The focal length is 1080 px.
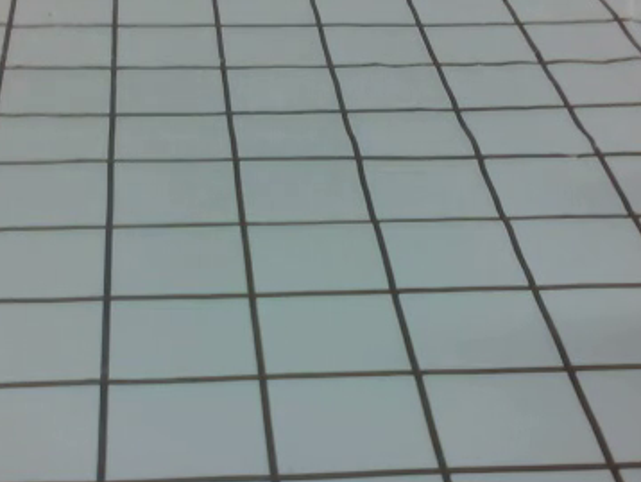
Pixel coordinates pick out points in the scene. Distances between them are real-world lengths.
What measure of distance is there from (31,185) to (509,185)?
16.6 centimetres

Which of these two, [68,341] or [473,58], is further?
[473,58]

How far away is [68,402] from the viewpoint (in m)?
0.29

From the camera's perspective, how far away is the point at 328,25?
1.540 feet

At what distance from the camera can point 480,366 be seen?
0.31 meters

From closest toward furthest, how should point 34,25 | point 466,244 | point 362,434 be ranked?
point 362,434
point 466,244
point 34,25

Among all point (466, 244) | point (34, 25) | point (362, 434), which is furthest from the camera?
point (34, 25)

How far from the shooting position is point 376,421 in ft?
0.96

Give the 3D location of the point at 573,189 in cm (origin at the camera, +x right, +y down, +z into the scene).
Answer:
(8.8, -1.8, 39.0)

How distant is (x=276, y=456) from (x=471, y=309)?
0.284 ft

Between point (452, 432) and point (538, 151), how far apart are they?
0.15m

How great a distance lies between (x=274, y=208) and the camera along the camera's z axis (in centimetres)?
36.5

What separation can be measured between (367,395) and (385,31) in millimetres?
215

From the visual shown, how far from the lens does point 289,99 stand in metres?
0.42

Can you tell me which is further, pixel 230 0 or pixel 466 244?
pixel 230 0

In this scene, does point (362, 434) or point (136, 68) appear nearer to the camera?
point (362, 434)

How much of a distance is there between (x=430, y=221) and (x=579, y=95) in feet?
0.36

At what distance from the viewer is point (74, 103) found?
40.3 centimetres

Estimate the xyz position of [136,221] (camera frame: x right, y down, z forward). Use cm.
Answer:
(-6.0, -0.7, 35.2)

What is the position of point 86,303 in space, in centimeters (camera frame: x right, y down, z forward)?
(-7.0, 1.9, 31.8)

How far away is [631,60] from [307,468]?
0.27m

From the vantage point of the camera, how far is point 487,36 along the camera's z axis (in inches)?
18.65

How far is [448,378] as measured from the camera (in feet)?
1.01
